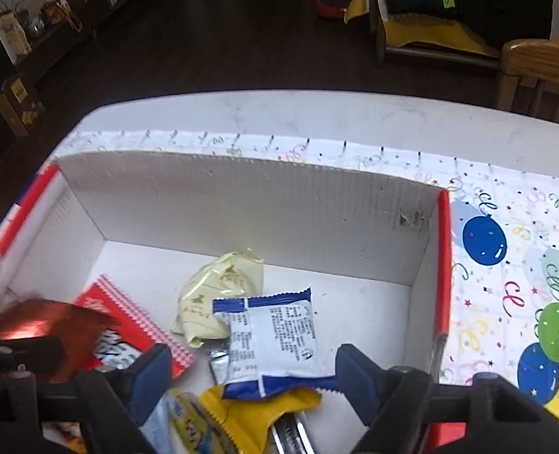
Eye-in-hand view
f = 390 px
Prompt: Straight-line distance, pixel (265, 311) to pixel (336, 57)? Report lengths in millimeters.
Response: About 1940 millimeters.

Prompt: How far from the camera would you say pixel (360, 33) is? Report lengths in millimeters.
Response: Looks like 2065 millimeters.

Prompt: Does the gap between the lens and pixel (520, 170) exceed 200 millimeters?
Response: Yes

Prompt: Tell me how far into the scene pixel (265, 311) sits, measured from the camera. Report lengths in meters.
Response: I'd say 0.233 meters.

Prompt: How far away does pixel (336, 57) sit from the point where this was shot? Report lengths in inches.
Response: It's 74.7 inches away.

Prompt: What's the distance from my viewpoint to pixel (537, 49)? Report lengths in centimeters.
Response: 49.9 centimeters, roughly.

